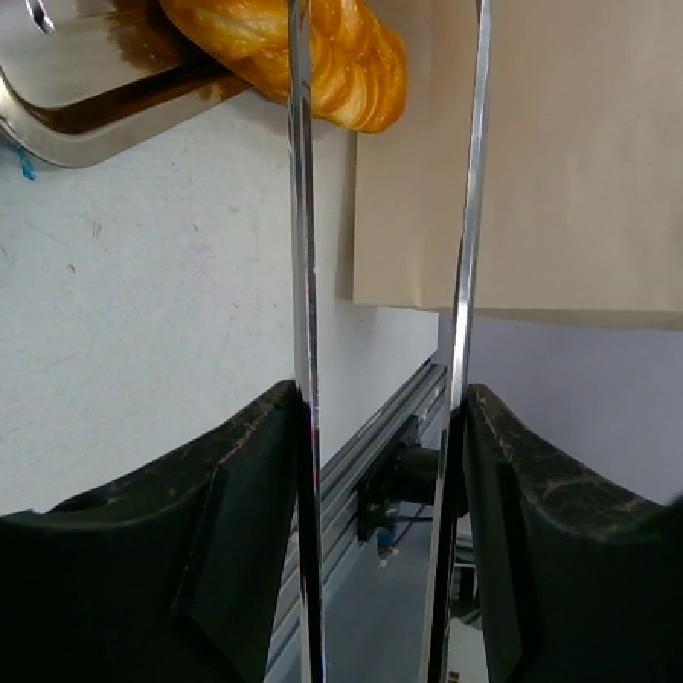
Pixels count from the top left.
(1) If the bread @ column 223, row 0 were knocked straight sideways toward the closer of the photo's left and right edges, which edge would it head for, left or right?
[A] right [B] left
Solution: B
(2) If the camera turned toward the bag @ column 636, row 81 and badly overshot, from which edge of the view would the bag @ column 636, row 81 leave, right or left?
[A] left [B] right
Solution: A
